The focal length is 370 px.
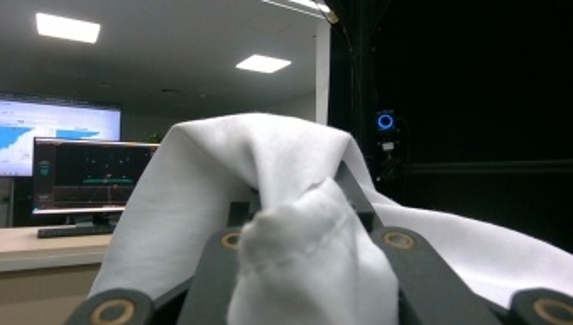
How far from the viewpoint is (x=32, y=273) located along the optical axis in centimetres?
124.4

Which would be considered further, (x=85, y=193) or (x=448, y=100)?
(x=85, y=193)

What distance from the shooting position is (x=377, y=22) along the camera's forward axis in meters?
1.51

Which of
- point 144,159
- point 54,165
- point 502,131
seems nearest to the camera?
point 502,131

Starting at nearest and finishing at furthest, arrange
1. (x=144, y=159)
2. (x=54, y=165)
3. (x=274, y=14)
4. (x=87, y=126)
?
1. (x=54, y=165)
2. (x=144, y=159)
3. (x=274, y=14)
4. (x=87, y=126)

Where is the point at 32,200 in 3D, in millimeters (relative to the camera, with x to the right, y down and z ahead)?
(-1148, 173, 1593)

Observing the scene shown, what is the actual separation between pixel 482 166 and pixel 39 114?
4.58m

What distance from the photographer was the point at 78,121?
4.32 m

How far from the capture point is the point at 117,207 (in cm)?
178.9

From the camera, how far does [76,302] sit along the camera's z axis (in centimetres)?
131.8

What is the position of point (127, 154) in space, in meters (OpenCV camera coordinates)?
(-0.811, -0.039, 1.827)

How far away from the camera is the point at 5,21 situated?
3.61 m

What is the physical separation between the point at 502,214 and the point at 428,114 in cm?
42.2

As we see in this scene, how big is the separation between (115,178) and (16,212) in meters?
3.34

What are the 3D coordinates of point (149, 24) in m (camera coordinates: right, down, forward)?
(-1.462, -1.469, 3.802)

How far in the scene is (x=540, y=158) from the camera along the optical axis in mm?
1104

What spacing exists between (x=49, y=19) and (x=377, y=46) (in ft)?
11.38

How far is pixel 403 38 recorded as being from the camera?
145.9 cm

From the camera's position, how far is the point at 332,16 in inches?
61.33

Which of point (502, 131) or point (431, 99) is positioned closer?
point (502, 131)

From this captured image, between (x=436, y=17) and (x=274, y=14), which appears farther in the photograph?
(x=274, y=14)

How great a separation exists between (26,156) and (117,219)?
300.7cm

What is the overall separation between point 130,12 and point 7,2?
3.710 ft
